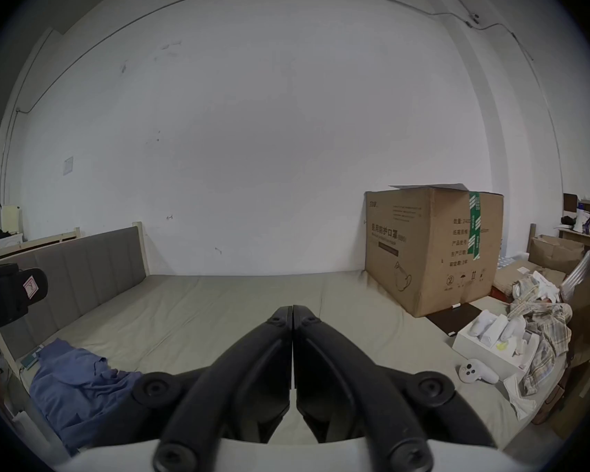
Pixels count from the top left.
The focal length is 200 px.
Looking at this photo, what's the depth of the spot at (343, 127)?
1065 mm
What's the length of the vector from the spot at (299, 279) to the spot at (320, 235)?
292 mm
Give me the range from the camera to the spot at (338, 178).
1126 mm
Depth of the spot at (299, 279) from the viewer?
1104 mm
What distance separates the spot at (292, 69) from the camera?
975 mm
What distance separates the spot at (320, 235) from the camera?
1179 mm
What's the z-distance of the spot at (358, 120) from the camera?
1057 mm
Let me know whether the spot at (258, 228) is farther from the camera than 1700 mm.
no
